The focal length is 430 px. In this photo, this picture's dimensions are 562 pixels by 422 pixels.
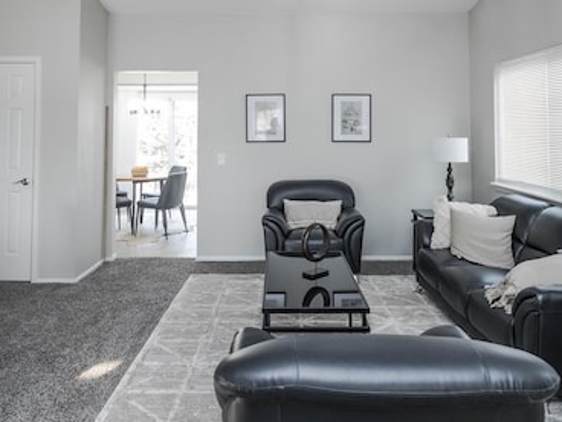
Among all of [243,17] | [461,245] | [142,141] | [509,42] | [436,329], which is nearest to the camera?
[436,329]

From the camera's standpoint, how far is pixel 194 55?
4.85m

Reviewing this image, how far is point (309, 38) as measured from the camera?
15.9 ft

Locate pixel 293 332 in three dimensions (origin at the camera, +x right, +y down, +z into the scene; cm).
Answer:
(8, 73, 266)

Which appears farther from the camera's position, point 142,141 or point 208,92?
point 142,141

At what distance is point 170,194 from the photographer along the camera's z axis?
6289 mm

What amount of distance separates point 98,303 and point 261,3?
3425 mm

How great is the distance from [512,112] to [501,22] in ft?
2.92

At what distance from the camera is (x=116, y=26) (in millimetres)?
4815

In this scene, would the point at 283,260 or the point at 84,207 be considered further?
the point at 84,207

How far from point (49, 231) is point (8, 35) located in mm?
1935

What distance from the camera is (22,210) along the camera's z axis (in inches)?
165

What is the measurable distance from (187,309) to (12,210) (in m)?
2.15

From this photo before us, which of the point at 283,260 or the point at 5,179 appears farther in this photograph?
the point at 5,179

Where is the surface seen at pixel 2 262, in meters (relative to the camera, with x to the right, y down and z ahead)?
(-2.72, 0.48, 4.24)

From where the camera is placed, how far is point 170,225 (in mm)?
7358

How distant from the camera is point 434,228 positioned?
361cm

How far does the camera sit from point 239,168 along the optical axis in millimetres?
5001

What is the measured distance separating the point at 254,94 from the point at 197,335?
115 inches

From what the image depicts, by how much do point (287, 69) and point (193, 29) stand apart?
119 centimetres

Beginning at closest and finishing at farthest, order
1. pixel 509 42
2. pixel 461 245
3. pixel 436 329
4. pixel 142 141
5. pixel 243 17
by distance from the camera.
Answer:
1. pixel 436 329
2. pixel 461 245
3. pixel 509 42
4. pixel 243 17
5. pixel 142 141

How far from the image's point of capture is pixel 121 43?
15.8 feet

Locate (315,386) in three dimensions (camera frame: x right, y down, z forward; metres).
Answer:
(0.07, 0.34, 0.87)
